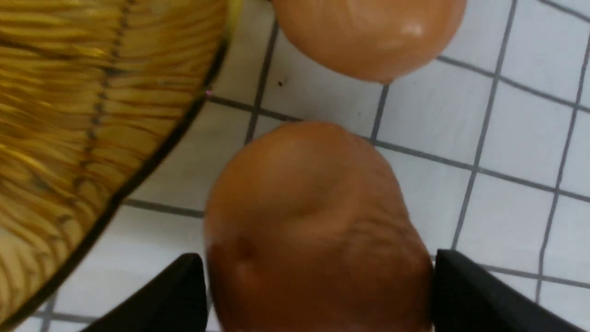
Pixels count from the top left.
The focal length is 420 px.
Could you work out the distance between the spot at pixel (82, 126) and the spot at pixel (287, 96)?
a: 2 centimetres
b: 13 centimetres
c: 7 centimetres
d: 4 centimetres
c
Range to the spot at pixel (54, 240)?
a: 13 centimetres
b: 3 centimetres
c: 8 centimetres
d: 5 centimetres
a
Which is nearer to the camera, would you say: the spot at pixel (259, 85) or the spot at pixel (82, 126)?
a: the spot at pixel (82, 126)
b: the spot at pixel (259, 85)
a
